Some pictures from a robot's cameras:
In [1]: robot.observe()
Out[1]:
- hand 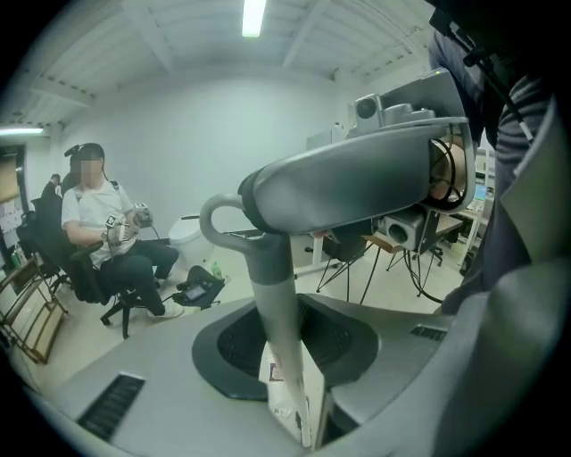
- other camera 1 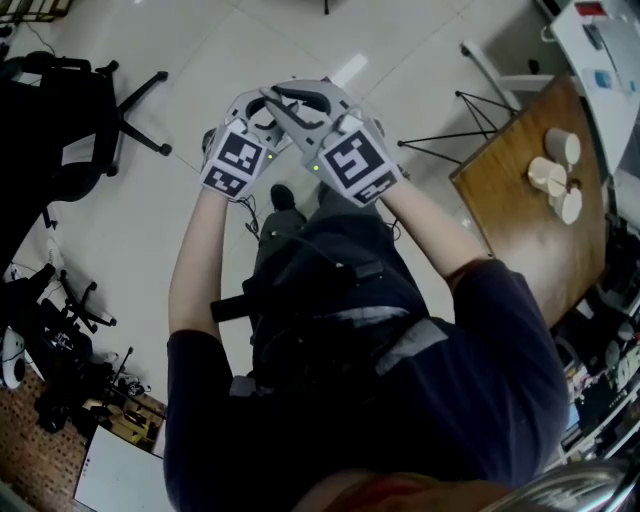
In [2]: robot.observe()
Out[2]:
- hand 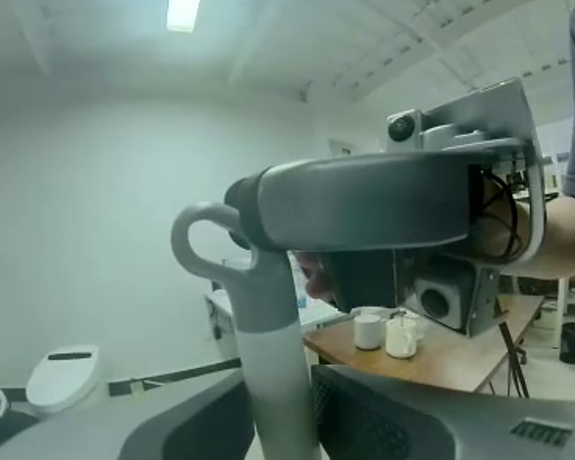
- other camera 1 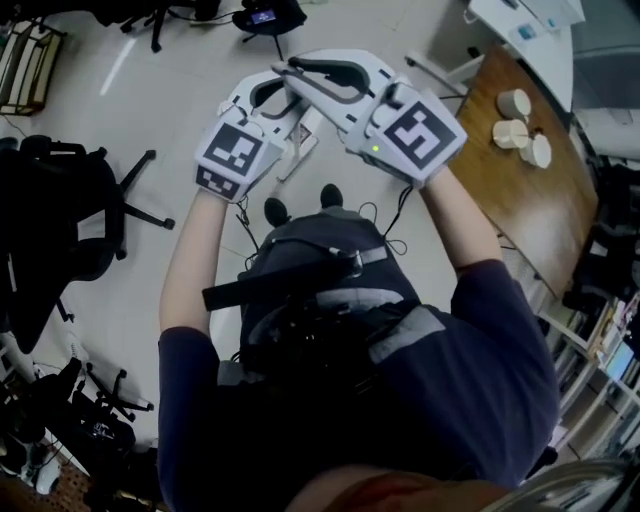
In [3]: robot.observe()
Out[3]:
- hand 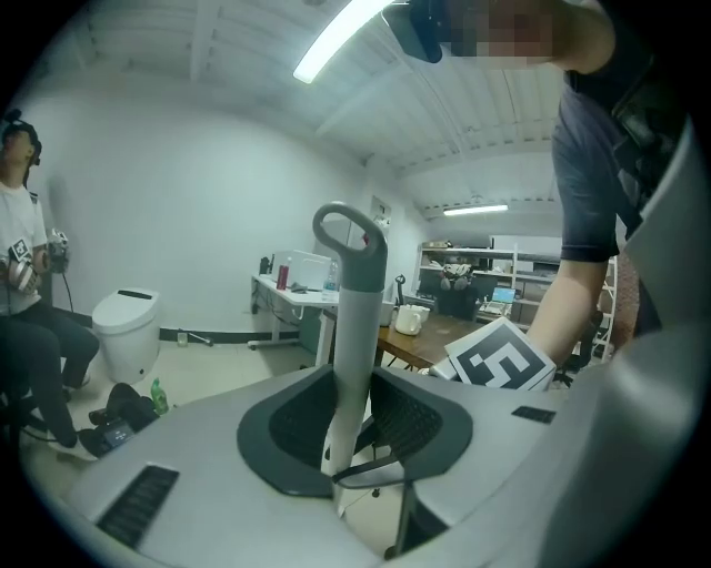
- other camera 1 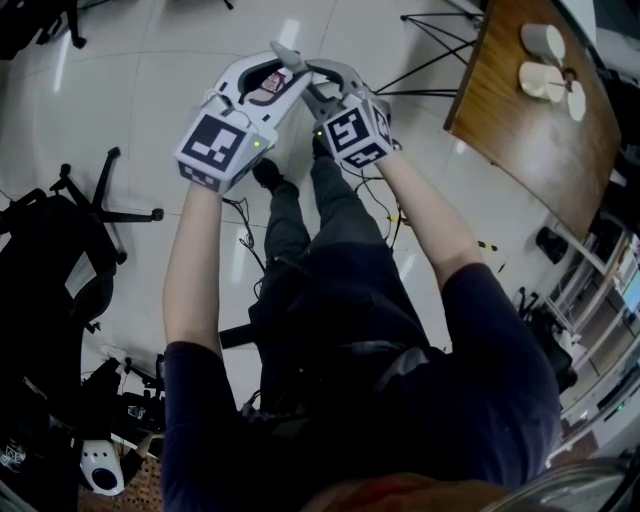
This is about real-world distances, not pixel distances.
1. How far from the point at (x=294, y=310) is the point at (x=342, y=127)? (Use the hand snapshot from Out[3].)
2.61 metres.
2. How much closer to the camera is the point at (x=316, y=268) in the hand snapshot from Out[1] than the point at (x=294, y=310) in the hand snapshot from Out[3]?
0.65 metres.
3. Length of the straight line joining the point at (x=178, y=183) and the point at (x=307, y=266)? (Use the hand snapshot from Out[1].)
2.07 metres.
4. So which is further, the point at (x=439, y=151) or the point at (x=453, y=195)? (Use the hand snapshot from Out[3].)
The point at (x=453, y=195).
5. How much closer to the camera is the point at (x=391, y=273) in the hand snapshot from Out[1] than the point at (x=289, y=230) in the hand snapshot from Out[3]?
0.68 metres.
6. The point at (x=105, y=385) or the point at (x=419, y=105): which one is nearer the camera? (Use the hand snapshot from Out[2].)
The point at (x=105, y=385).
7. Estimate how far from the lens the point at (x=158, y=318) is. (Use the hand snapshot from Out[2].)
1.68 metres.
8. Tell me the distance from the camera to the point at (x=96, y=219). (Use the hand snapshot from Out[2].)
1.52 metres.
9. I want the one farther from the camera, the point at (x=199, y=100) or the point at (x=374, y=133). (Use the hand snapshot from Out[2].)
The point at (x=374, y=133).
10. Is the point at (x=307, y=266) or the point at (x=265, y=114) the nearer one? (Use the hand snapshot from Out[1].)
The point at (x=307, y=266).
